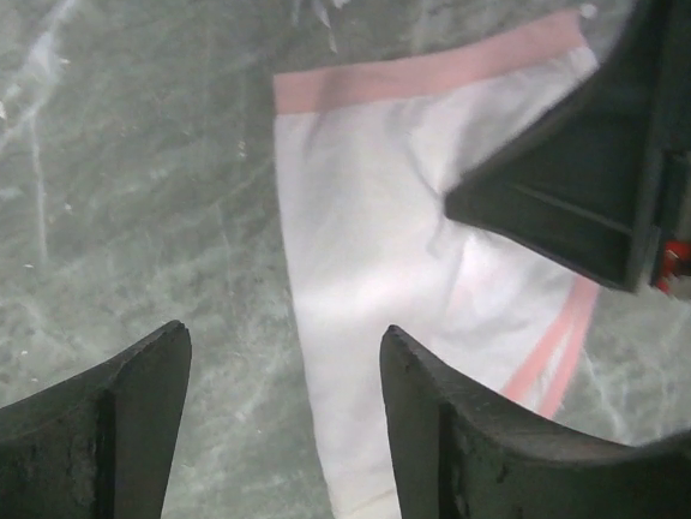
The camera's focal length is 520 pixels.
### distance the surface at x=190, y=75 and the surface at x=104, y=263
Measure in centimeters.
~8.6 centimeters

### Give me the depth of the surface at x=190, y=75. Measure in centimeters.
~20.8 centimeters

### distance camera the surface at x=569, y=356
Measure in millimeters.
~268 millimeters

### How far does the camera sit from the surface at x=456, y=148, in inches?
~9.3 inches

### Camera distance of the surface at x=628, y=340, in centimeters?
~27.4 centimeters

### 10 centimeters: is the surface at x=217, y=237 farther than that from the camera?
Yes

